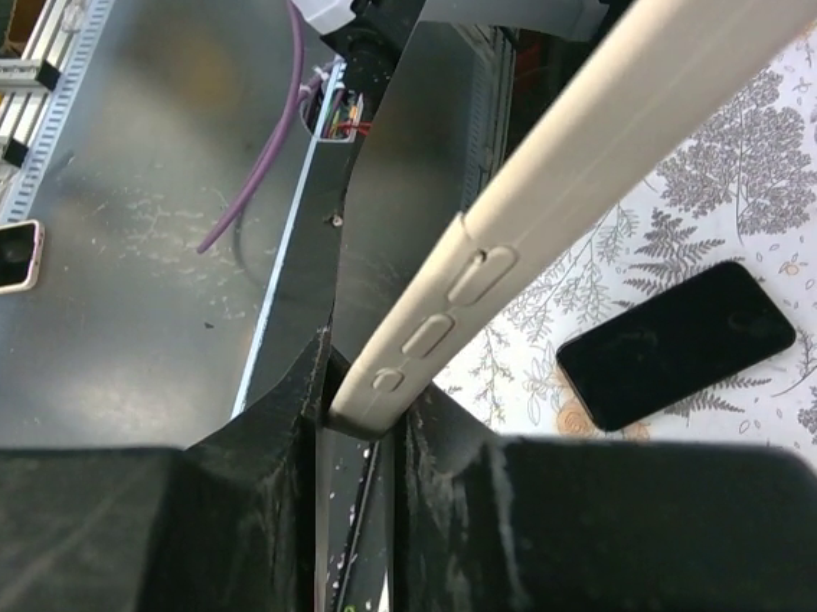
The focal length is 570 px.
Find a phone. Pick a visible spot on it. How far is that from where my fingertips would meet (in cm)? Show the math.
Where the fingertips would meet: at (354, 353), depth: about 14.9 cm
Phone: at (716, 324), depth: about 39.3 cm
Forward = object depth - fingertip depth = 39.3 - 14.9 = 24.4 cm
Right of the fingertips: about 25.2 cm
Down from the fingertips: about 1.2 cm
Total distance = sqrt(forward^2 + right^2 + down^2) = sqrt(24.4^2 + 25.2^2 + 1.2^2) = 35.1 cm
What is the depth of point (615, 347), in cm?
41.1
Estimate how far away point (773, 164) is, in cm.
42.0
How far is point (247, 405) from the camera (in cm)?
49.0
